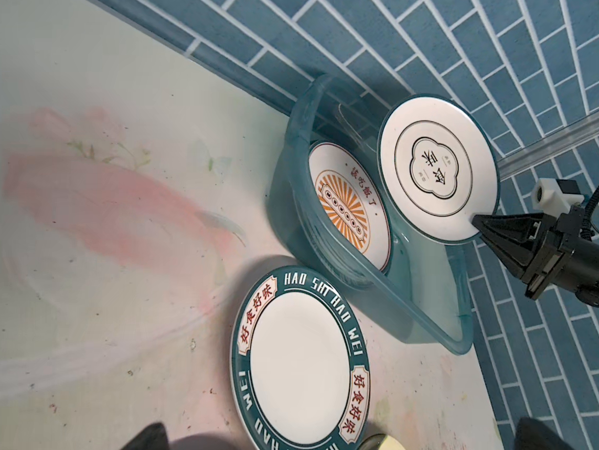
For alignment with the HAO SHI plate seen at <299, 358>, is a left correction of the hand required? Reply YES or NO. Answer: YES.
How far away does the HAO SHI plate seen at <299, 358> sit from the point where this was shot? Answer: 13.9 in.
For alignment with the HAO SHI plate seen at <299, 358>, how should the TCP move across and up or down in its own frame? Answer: Left: 1.5 in, down: 6.9 in.
